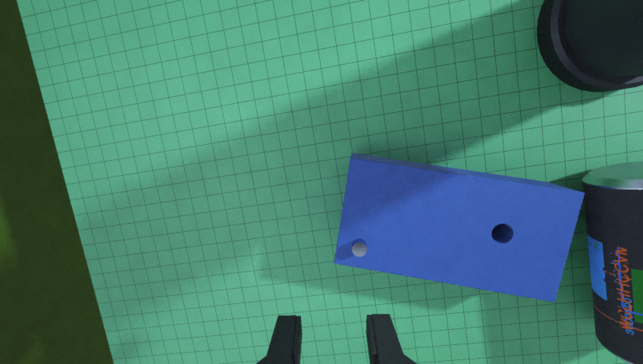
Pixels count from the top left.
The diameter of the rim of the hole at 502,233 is 0.013m.
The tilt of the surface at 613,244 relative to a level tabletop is 68 deg.
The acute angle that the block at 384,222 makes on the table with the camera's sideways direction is 8 deg.
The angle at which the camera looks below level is 79 deg.
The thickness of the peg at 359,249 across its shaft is 0.009m.
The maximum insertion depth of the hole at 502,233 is 0.023m.
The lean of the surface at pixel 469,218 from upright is 90 deg.
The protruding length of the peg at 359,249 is 0.008m.
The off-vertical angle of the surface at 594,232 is 3 deg.
